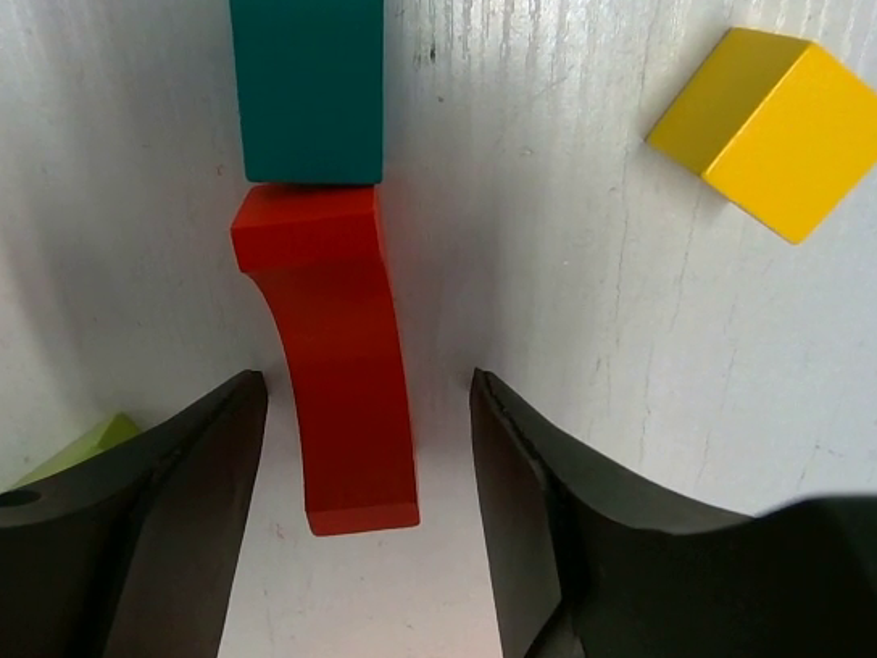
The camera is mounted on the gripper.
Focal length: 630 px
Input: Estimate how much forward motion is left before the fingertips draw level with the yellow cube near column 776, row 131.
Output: 0.6 centimetres
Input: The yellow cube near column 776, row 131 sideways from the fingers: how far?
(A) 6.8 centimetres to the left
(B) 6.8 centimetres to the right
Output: B
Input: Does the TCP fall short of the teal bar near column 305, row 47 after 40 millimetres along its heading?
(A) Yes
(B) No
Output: B
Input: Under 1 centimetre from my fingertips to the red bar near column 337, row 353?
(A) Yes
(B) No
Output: B
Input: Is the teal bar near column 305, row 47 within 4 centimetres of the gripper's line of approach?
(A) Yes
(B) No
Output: B
